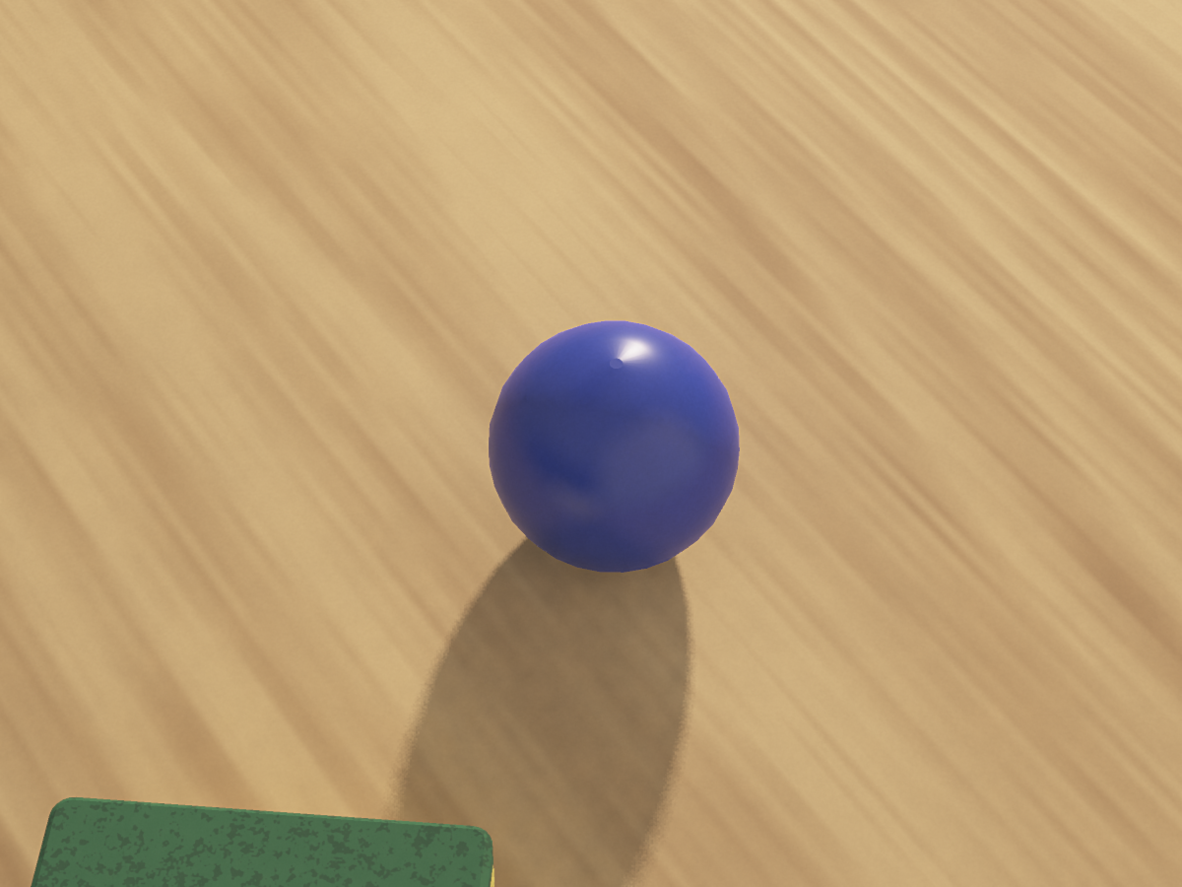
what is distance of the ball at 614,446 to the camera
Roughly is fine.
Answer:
33 cm.
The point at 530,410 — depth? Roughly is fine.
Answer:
34 cm.
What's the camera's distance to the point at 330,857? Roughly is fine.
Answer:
29 cm.
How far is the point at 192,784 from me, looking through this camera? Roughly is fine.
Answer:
34 cm.
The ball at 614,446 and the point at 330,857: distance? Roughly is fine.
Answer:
8 cm.
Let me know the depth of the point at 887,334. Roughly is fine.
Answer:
40 cm.
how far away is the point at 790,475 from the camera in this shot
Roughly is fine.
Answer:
38 cm.
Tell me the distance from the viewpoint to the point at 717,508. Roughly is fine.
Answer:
35 cm.
